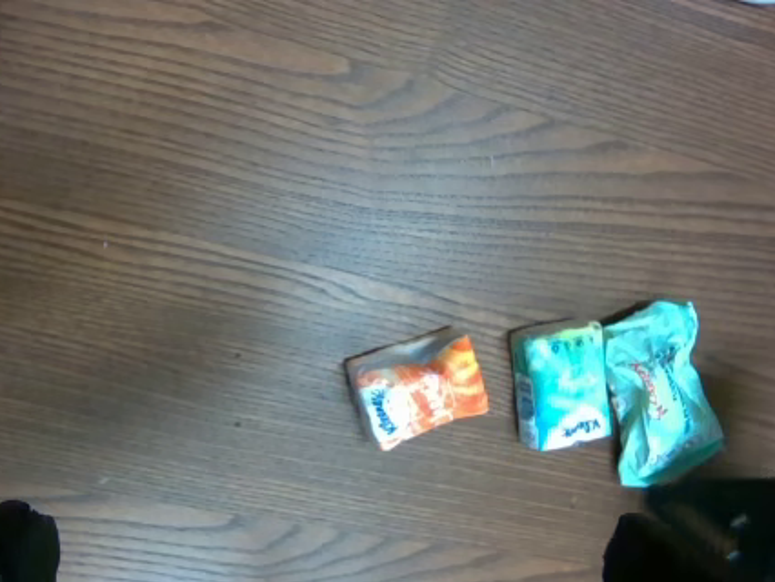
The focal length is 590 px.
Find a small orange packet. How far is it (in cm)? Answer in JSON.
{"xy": [417, 379], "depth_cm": 34.1}
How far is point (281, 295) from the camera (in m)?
0.36
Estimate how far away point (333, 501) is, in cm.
37.7
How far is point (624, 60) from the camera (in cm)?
37.1
